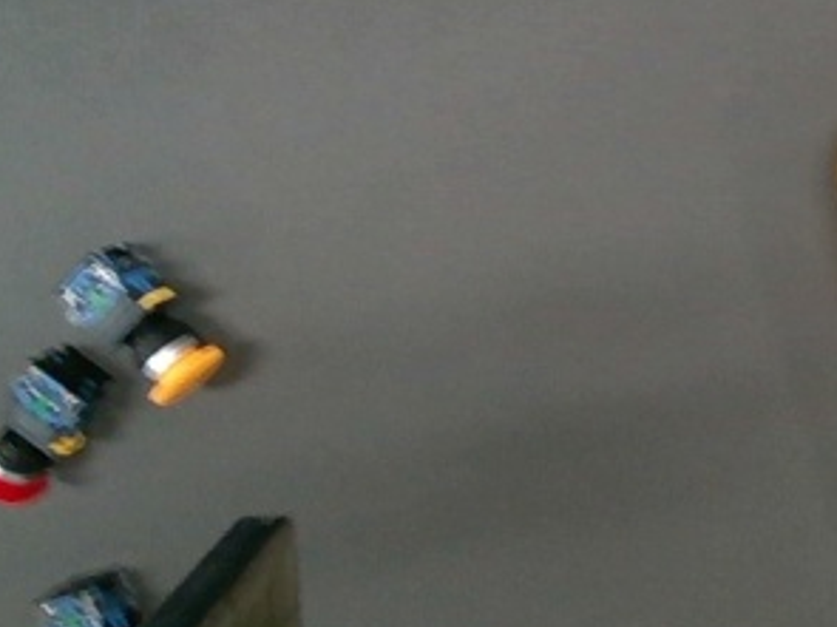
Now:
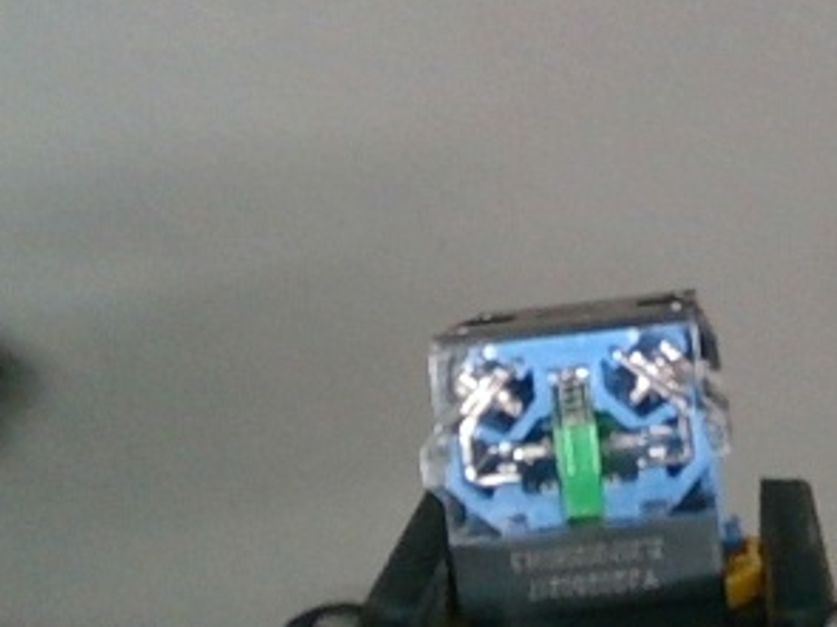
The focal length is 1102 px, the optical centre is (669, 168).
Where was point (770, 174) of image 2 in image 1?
[604, 208]
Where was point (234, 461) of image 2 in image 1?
[265, 441]
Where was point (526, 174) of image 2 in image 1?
[433, 222]
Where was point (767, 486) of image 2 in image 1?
on the gripper
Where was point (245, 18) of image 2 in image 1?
[239, 130]
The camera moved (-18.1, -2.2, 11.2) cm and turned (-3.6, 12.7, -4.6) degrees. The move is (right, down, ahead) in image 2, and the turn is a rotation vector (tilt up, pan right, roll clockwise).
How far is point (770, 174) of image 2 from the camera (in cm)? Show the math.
In image 1: (604, 208)
Lens distortion: small
Corrected for the turn = (604, 208) rotated by (3.6, -12.7, 4.6) degrees = (351, 123)
Disparity in x = 351 - 770 = -419 px
Pixels from centre = 351 - 669 = -318 px
Depth = (focal length * move right - pixels from centre * move ahead) / disparity = (1102 * (-18.1) - (-318) * 11.2) / (-419) = (-19946.2 - (-3561.6)) / (-419) = -16384.6 / (-419) = 39.1 cm
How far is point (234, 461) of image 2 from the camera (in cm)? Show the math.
In image 1: (265, 441)
Lens distortion: small
Corrected for the turn = (265, 441) rotated by (3.6, -12.7, 4.6) degrees = (-55, 349)
Disparity in x = -55 - 234 = -289 px
Pixels from centre = -55 - 669 = -724 px
Depth = (focal length * move right - pixels from centre * move ahead) / disparity = (1102 * (-18.1) - (-724) * 11.2) / (-289) = (-19946.2 - (-8108.8)) / (-289) = -11837.4 / (-289) = 41.0 cm
